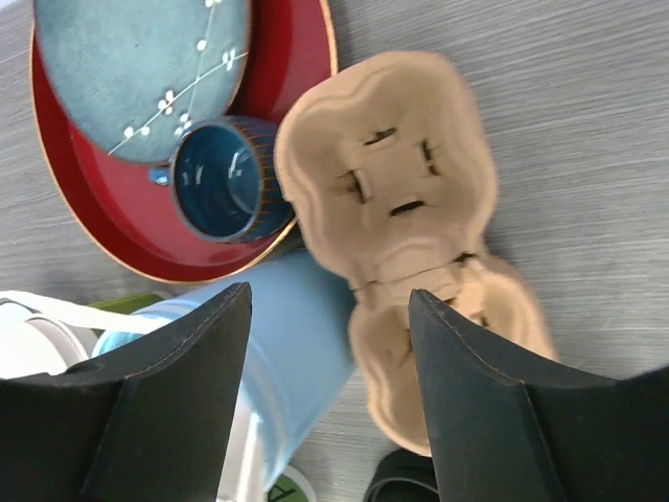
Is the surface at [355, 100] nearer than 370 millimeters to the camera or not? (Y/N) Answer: Y
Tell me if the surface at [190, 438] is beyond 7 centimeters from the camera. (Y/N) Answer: Y
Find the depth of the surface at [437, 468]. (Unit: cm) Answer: About 11.2 centimeters
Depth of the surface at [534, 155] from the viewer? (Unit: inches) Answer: About 9.6 inches
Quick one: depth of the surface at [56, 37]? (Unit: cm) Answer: About 34.1 centimeters
